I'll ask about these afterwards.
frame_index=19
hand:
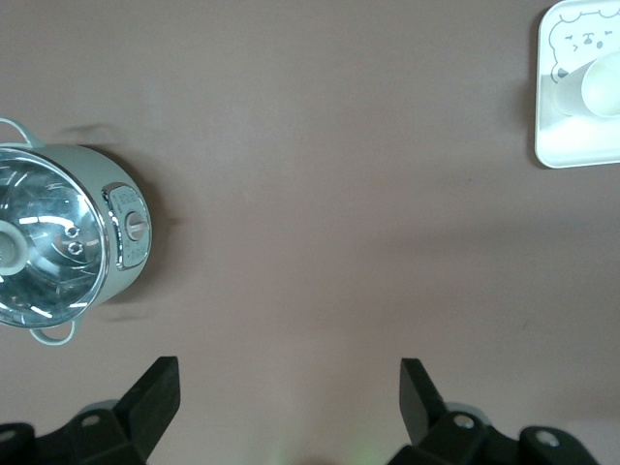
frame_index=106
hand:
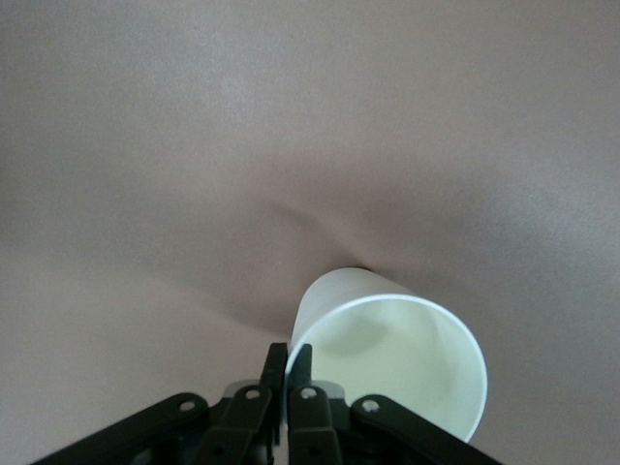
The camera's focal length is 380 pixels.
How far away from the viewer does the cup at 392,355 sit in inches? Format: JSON {"result_in": 8}
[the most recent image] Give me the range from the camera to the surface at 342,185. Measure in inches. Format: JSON {"result_in": 8}
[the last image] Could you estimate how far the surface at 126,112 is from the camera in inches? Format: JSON {"result_in": 8}
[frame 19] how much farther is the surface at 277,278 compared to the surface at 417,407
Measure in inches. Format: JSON {"result_in": 19}
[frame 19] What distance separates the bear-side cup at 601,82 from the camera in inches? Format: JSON {"result_in": 19}
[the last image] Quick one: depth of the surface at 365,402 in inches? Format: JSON {"result_in": 4}
